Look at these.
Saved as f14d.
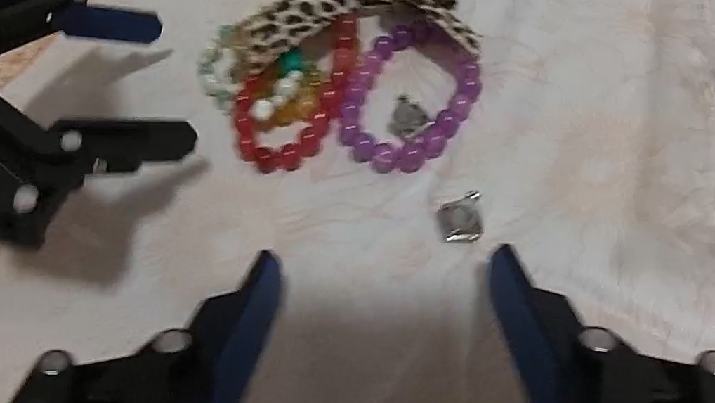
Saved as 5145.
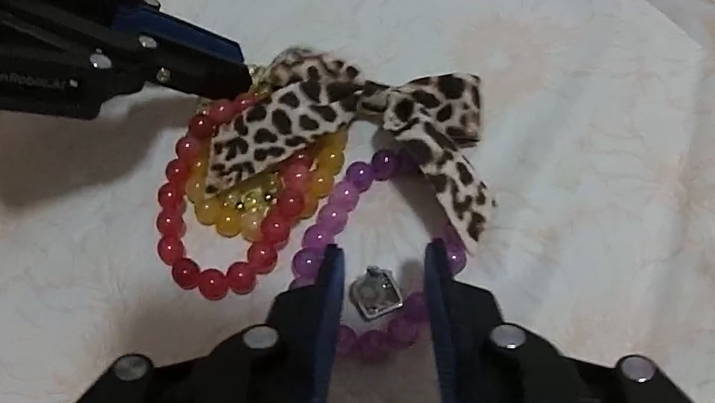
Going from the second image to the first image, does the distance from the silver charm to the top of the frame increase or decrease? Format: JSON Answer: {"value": "decrease"}
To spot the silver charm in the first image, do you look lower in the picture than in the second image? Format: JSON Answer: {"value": "no"}
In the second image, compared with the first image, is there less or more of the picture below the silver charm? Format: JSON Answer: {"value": "less"}
